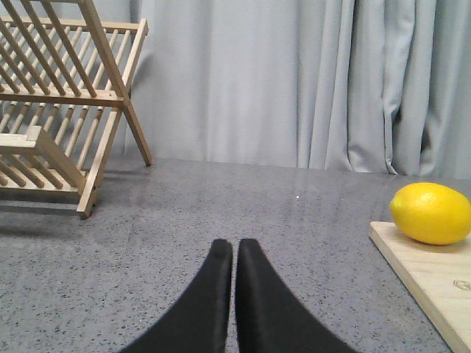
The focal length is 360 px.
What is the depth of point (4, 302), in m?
0.288
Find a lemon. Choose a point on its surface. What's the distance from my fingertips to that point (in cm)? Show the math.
Where the fingertips would meet: pixel (234, 264), depth ≈ 11.6 cm
Lemon: pixel (430, 212), depth ≈ 36.6 cm
Forward = object depth - fingertip depth = 36.6 - 11.6 = 25.0 cm
Right of the fingertips ≈ 19.5 cm
Down from the fingertips ≈ 1.8 cm
Straight-line distance = sqrt(forward^2 + right^2 + down^2) = sqrt(25.0^2 + 19.5^2 + 1.8^2) = 31.8 cm
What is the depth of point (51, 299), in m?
0.295
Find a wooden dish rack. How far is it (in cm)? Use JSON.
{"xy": [66, 84], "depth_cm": 54.2}
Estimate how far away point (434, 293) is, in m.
0.302
